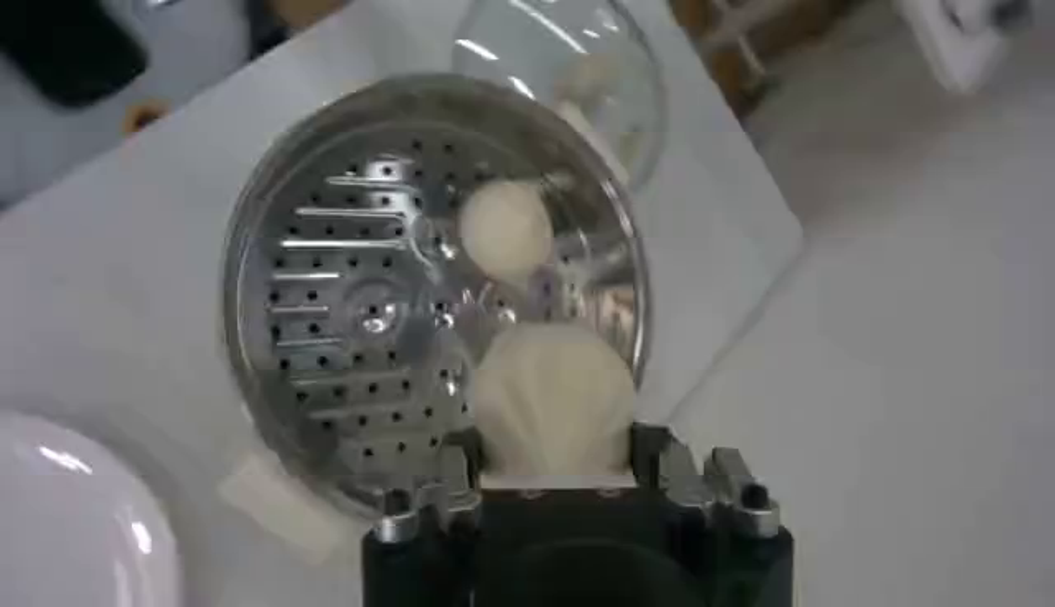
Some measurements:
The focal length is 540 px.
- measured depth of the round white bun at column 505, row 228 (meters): 0.365
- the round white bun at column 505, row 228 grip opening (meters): 0.065
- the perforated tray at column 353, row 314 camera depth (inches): 15.5
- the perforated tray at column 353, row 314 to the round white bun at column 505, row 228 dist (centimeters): 12.9
